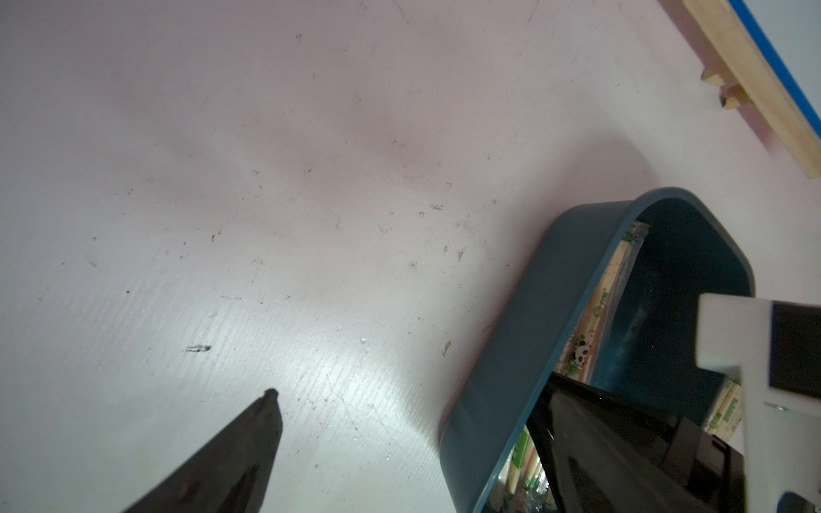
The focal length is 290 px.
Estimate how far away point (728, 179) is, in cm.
27.3
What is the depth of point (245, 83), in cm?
14.3
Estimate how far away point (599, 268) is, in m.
0.15
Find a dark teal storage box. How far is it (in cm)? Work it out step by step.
Pixel: (691, 260)
Endpoints: (503, 315), (702, 420)
Apparent size = √((702 − 503)² + (420 − 315)²) = 225 px
Actual size ≈ 17.0 cm
Depth = focal length × actual size ÷ apparent size = 290 × 17.0 ÷ 225 = 21.9 cm
